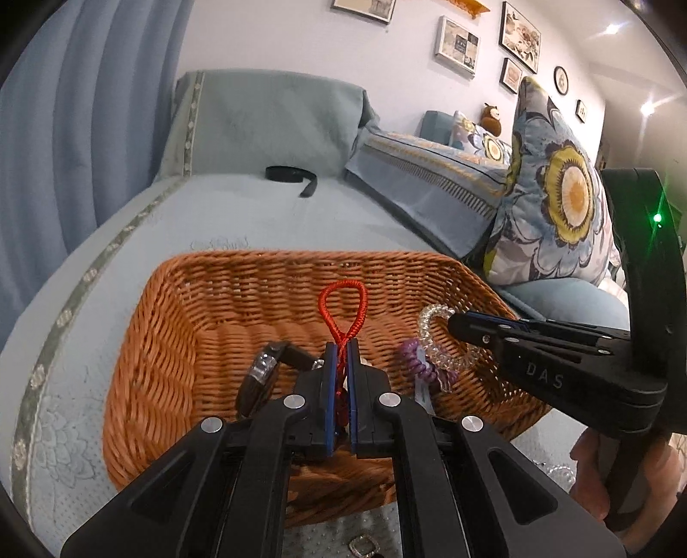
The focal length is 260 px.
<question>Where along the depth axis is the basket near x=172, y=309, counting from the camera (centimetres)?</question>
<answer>16.3 centimetres</answer>
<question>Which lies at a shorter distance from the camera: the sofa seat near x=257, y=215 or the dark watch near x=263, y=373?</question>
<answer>the dark watch</answer>
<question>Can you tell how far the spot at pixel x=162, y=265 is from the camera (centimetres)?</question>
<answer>16.8 centimetres</answer>
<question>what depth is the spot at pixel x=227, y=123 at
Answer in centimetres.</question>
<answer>78.9 centimetres</answer>
